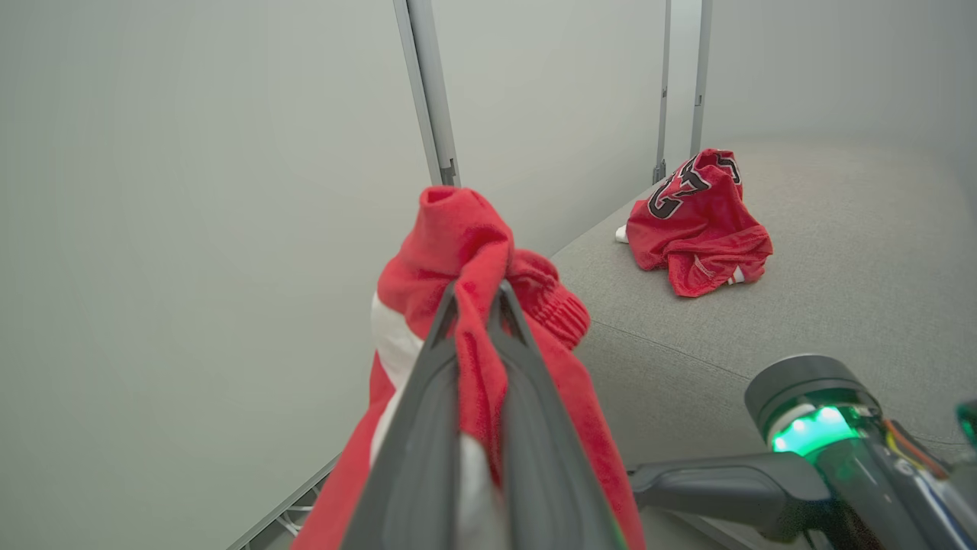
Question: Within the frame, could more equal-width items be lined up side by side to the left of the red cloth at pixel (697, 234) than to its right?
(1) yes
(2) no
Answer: 1

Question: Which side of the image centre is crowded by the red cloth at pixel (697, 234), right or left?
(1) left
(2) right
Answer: 2

